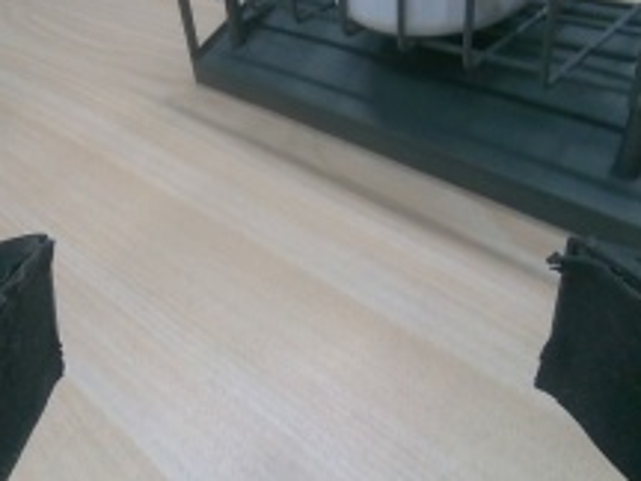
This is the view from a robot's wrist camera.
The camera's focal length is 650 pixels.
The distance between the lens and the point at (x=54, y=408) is 19.0 centimetres.
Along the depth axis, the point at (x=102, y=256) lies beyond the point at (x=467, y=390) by 5.1 centimetres.
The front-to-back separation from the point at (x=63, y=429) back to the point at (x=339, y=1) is 6.3 centimetres.
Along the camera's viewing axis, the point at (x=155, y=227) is 24.9 centimetres out.
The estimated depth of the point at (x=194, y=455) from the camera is 17.6 centimetres.
